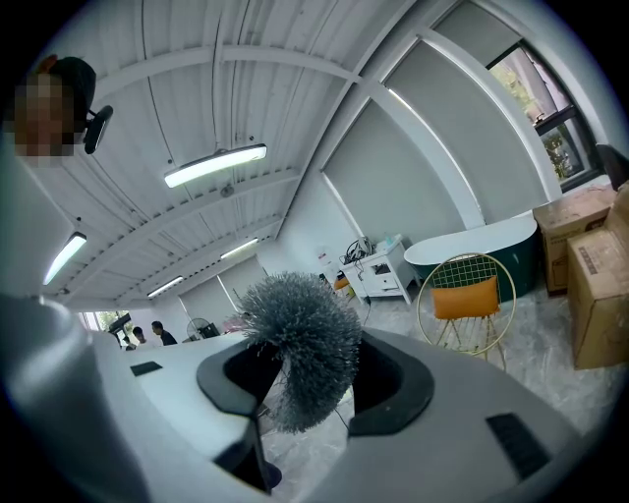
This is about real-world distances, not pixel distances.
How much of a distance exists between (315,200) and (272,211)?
4.611 feet

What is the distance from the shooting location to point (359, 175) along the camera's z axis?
2019 mm

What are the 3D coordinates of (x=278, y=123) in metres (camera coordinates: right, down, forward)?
(-0.475, -1.663, 1.522)

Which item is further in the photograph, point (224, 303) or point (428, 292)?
point (224, 303)

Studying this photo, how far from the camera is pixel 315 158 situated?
2.43m

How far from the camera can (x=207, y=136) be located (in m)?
1.15

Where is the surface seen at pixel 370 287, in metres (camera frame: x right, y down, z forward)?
(0.801, 0.511, 2.091)

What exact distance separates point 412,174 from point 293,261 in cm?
386.9

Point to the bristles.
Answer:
(307,347)

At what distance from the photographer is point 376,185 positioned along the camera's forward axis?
188.6 centimetres

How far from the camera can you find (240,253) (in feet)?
13.61

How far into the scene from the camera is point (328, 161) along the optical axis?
2.31 m

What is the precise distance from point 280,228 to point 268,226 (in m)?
0.70

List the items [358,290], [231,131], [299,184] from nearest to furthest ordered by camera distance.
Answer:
[231,131], [358,290], [299,184]

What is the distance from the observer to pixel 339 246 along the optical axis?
2.96 m

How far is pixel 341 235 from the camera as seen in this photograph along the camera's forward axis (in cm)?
278.9

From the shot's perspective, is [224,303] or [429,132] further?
[224,303]

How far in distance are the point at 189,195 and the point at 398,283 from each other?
10.104ft
